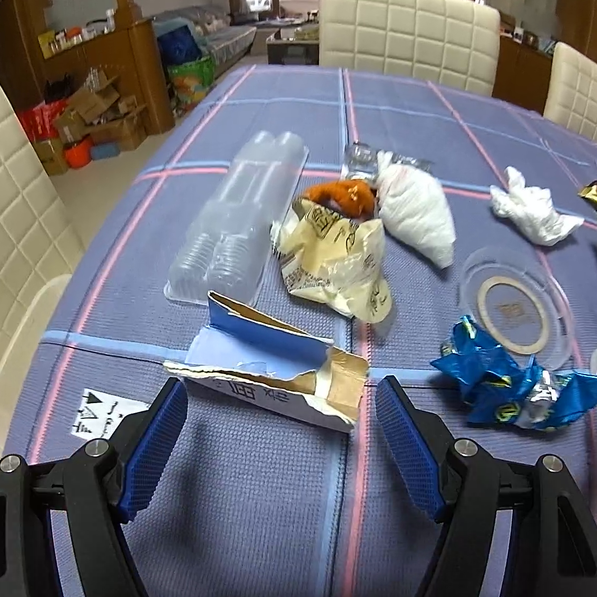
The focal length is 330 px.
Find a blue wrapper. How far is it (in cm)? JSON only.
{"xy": [529, 397], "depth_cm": 10.6}
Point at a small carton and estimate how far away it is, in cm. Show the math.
Pixel: (251, 356)
Edges: (197, 334), (360, 399)
Size in pixels = sqrt((360 - 197)**2 + (399 - 334)**2) = 175 px
Real size ~ 8.4 cm
Depth = focal length * real size / size in pixels = 330 * 8.4 / 175 = 15.8 cm
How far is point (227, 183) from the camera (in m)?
0.203
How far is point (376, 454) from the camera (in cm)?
12.3
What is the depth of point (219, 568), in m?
0.096
